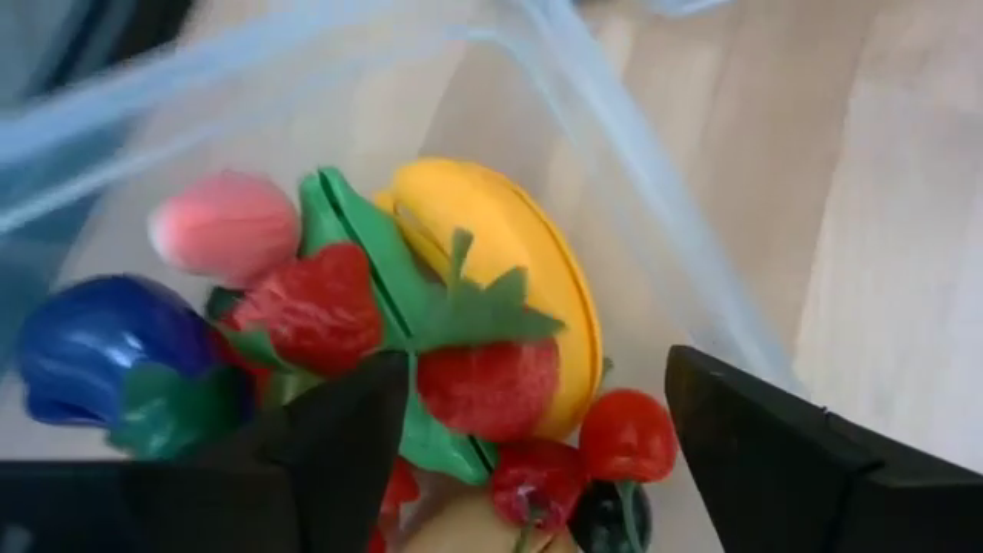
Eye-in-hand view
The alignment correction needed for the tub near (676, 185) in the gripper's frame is 51mm right and 29mm up.
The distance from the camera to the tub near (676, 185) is 169mm.
